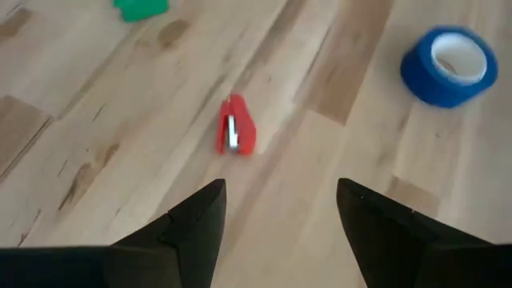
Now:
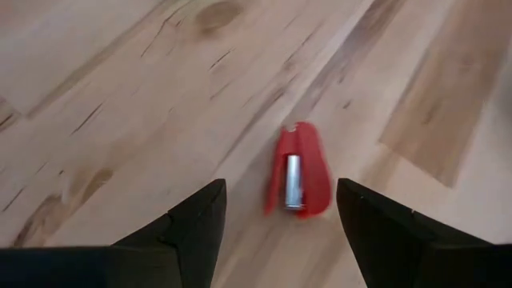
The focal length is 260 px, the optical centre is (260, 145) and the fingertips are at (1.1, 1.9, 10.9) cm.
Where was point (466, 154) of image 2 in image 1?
[354, 101]
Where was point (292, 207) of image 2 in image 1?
[233, 147]
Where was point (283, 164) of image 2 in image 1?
[225, 123]
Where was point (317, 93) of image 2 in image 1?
[248, 74]
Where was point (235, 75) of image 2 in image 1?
[191, 71]
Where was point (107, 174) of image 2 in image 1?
[116, 146]
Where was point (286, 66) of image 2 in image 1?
[225, 59]
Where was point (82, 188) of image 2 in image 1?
[102, 156]
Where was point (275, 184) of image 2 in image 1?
[222, 136]
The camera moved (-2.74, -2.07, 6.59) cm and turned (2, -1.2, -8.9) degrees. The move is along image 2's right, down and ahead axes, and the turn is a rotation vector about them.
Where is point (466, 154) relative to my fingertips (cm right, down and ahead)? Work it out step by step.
In image 1: (354, 101)
Lens distortion: small
Corrected for the turn = (354, 101) rotated by (-2, 1.2, 8.9) degrees = (365, 125)
Disparity in x = 365 - 466 = -101 px
Pixels from centre = 365 - 260 = 105 px
Depth = (focal length × move right - pixels from centre × move ahead) / disparity = (260 × (-2.74) - 105 × 6.59) / (-101) = (-712.4 - 691.95) / (-101) = -1404.35 / (-101) = 13.9 cm
Right of the camera ≈ 11.2 cm
Down from the camera ≈ 0.4 cm
From the fingertips = (right, down, depth) - fingertips = (11.2, 0.4, 13.9) - (1.1, 1.9, 10.9) = (10.1, -1.5, 3.0) cm
Between the fingers? no
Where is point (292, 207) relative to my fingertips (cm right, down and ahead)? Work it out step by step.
In image 1: (233, 147)
Lens distortion: small
Corrected for the turn = (233, 147) rotated by (-2, 1.2, 8.9) degrees = (238, 152)
Disparity in y = 152 - 207 = -55 px
Pixels from centre = 152 - 145 = 7 px
Depth = (focal length × move down - pixels from centre × move ahead) / disparity = (260 × (-2.07) - 7 × 6.59) / (-55) = (-538.2 - 46.13) / (-55) = -584.33 / (-55) = 10.6 cm
Right of the camera = (x - centre x) × depth / focal length = (292 - 260) × 10.6 / 260 = 1.3 cm
Down from the camera = (y - centre y) × depth / focal length = (207 - 145) × 10.6 / 260 = 2.5 cm
From the fingertips = (right, down, depth) - fingertips = (1.3, 2.5, 10.6) - (1.1, 1.9, 10.9) = (0.2, 0.6, -0.3) cm
Between the fingers? yes
